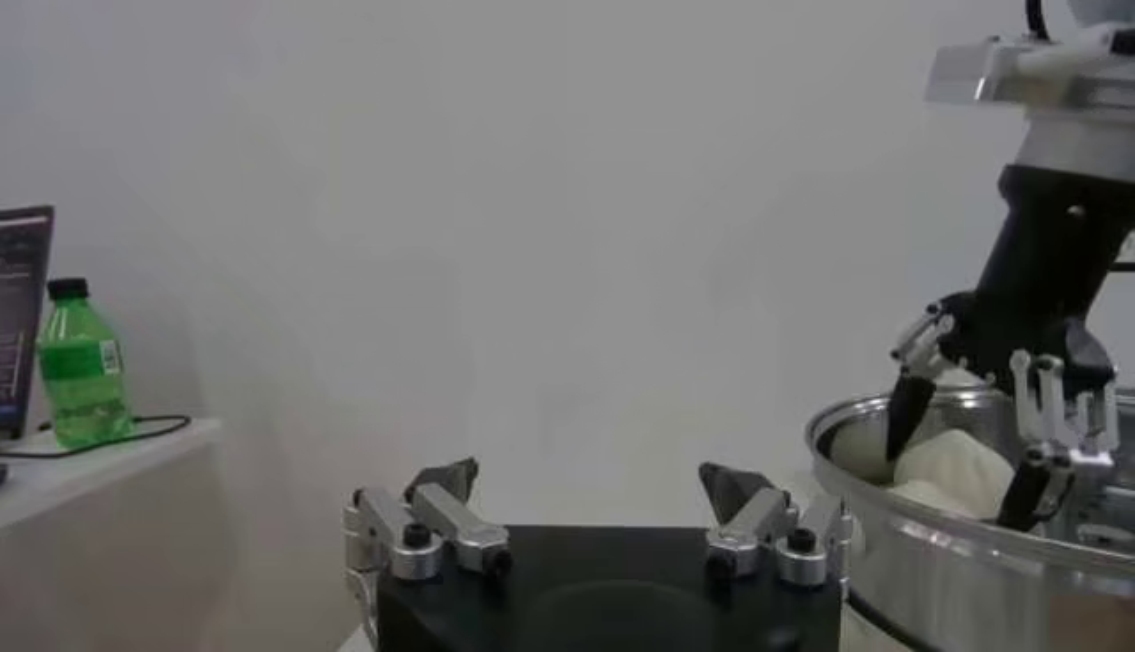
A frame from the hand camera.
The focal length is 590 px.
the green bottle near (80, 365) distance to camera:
571 mm.
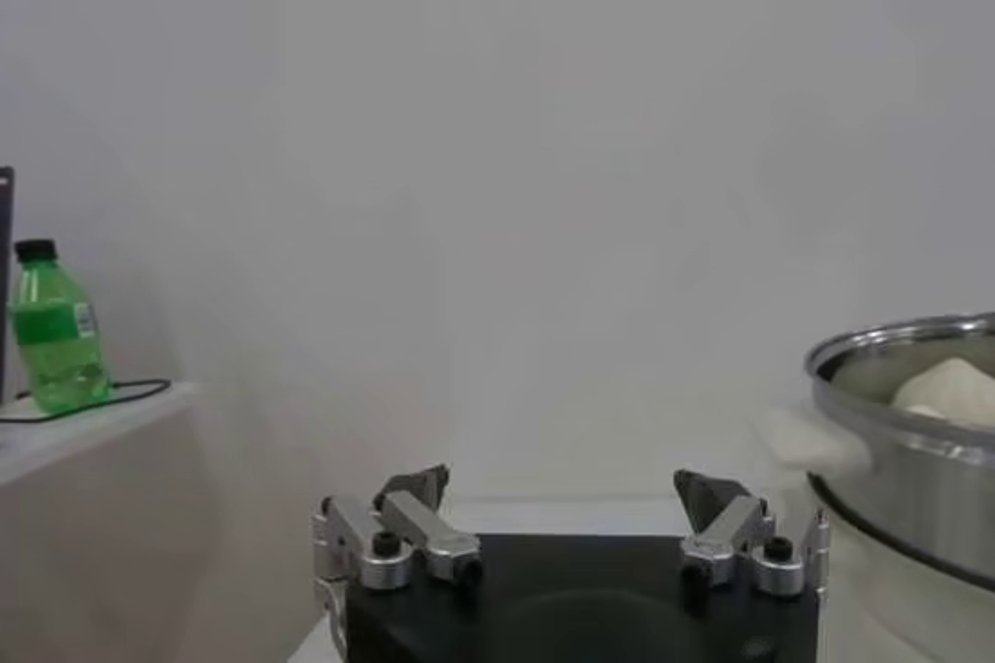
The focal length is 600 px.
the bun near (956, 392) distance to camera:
397 mm.
